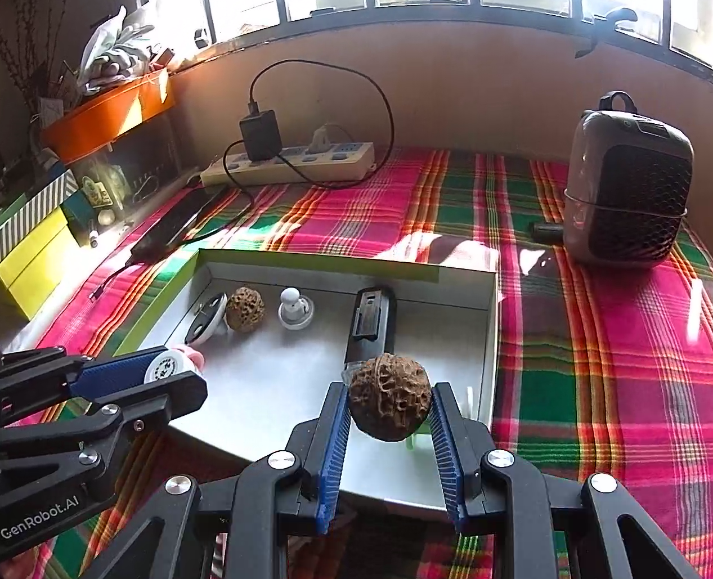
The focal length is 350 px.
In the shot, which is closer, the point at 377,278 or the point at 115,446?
the point at 115,446

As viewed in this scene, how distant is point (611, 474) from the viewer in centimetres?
12.8

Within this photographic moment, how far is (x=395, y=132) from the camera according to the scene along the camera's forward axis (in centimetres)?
47.2

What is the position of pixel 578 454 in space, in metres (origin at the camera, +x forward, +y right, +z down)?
(0.142, 0.117, 0.088)

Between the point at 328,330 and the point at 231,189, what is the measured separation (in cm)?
32.6

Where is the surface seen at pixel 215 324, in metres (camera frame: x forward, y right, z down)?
(0.229, -0.099, 0.023)

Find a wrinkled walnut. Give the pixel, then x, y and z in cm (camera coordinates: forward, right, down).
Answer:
(390, 405), at (10.3, 1.0, 3.6)

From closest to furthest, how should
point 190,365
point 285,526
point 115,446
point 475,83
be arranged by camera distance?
point 285,526, point 115,446, point 190,365, point 475,83

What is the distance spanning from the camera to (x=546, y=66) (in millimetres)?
333

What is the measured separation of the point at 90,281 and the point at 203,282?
220mm

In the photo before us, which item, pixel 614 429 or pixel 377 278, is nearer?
pixel 614 429

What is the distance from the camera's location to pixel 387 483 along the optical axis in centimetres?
15.4

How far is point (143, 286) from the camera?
31.7 centimetres

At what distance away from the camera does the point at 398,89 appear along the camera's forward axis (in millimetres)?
428

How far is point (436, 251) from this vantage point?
283 mm

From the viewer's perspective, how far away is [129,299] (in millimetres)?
307

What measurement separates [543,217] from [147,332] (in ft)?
1.228

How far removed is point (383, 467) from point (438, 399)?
0.262 feet
